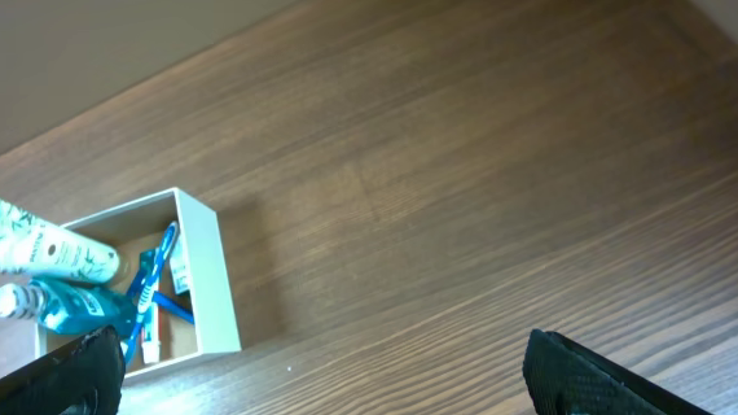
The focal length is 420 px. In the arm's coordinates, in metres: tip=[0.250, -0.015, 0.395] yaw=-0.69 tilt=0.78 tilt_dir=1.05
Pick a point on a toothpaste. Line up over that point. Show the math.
Toothpaste: pixel (8, 241)
Where the gripper would land: (392, 345)
Error right in the picture ≈ -0.366 m
Error up in the picture ≈ 0.090 m
Picture right, in the arm's axes = (cos(yaw), sin(yaw)) = (cos(-0.69), sin(-0.69)) = (0.771, -0.637)
Picture up, in the arm's axes = (-sin(yaw), cos(yaw)) = (0.637, 0.771)
Move = error right · picture right + error up · picture up = -0.366 · (0.771, -0.637) + 0.090 · (0.637, 0.771) = (-0.225, 0.303) m
Goal = tip + move = (0.250, -0.015) + (-0.225, 0.303) = (0.025, 0.288) m
Length of the move = √((-0.225)² + 0.303²) = 0.377 m
Lined up to begin with (within 0.02 m)? 0.377 ≥ 0.02, so no
